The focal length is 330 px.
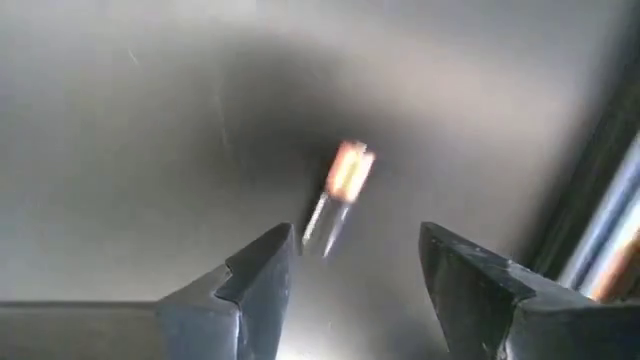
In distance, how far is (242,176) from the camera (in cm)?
13.6

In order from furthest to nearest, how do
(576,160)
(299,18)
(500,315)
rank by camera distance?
(576,160)
(299,18)
(500,315)

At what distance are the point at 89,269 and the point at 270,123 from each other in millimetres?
105

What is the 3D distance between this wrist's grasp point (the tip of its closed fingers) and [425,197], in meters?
0.05

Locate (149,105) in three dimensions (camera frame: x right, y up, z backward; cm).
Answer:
(-6.6, 2.9, -12.3)

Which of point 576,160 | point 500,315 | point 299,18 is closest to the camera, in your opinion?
point 500,315

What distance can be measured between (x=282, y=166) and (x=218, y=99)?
3.6cm

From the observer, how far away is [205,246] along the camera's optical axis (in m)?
0.14

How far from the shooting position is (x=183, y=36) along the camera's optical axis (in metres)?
0.12

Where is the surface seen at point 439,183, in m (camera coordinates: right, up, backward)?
(0.052, -0.001, -0.146)

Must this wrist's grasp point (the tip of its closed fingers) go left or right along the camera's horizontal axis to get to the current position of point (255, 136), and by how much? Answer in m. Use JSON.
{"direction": "left", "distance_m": 0.038}

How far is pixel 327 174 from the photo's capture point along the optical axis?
0.14m

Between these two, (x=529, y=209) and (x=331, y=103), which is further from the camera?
(x=529, y=209)

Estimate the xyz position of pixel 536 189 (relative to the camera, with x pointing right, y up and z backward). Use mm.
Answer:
(101, -4, -152)

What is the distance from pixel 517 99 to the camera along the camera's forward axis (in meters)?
0.14

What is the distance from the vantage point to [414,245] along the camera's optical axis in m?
0.16

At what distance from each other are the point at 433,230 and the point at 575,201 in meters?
0.10

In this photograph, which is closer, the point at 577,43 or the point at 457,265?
the point at 457,265

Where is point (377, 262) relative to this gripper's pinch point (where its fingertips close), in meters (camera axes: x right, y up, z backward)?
(0.015, -0.021, -0.048)

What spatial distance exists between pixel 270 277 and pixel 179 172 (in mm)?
76

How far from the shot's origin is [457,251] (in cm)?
8.2

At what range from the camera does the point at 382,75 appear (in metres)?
0.13

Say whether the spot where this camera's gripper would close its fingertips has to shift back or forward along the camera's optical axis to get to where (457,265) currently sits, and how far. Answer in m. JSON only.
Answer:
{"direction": "back", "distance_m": 0.028}

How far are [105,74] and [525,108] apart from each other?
168mm

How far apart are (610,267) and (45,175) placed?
250 mm

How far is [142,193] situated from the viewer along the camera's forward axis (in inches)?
5.28
